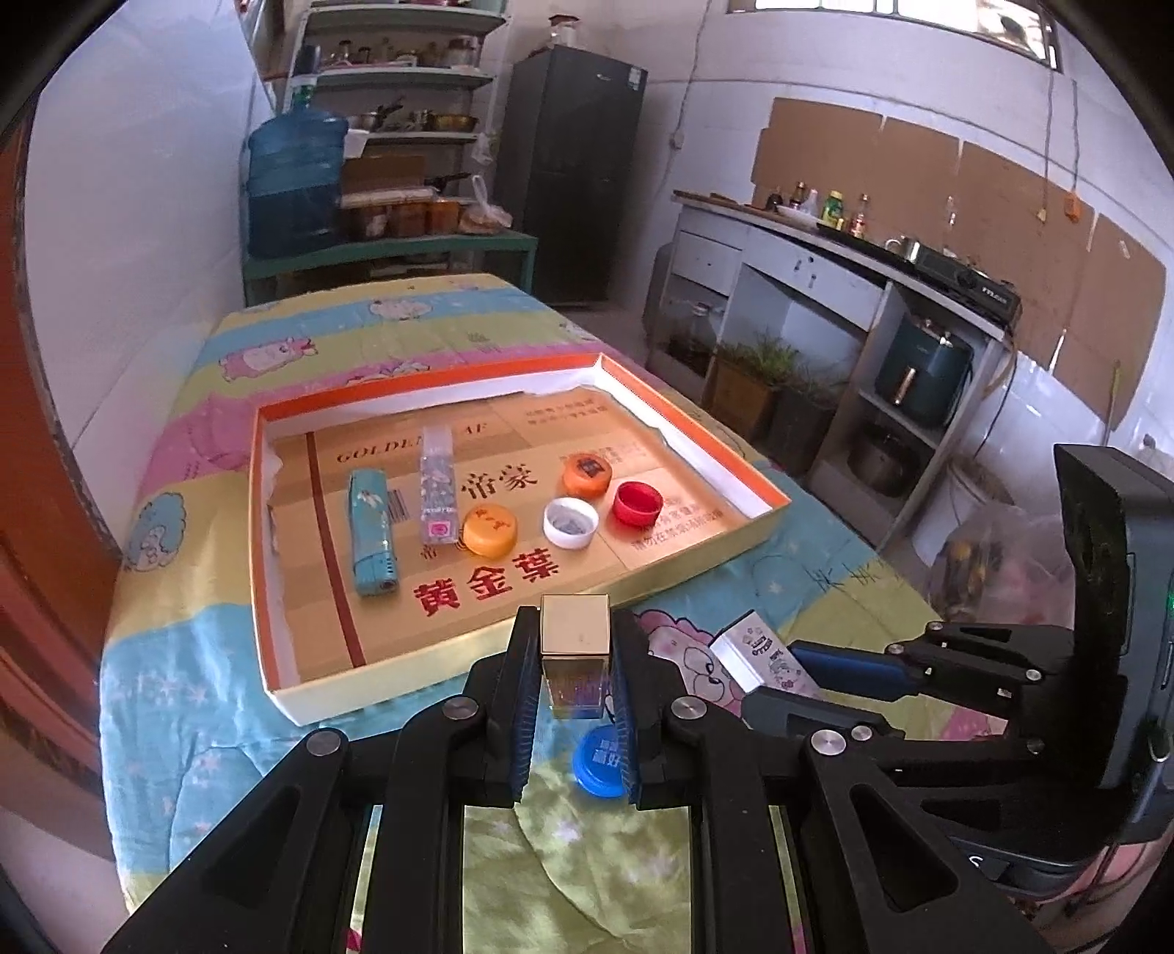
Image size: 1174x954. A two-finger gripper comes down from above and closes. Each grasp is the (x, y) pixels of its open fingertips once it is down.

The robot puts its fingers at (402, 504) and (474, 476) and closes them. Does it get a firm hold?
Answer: Yes

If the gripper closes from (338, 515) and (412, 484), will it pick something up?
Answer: No

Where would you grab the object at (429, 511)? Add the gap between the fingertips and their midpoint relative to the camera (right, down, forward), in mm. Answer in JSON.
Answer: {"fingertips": [[399, 517], [475, 489]], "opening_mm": 49, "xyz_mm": [-79, 0, 249]}

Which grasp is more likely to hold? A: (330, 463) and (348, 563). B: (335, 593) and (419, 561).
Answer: B

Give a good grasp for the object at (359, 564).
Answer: [[343, 487], [381, 600]]

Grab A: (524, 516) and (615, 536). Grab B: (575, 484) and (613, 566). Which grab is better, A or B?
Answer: A

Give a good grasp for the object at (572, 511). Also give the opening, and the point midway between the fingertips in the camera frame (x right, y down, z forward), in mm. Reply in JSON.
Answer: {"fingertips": [[524, 517], [614, 535]], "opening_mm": 52, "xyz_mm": [-5, 13, 256]}

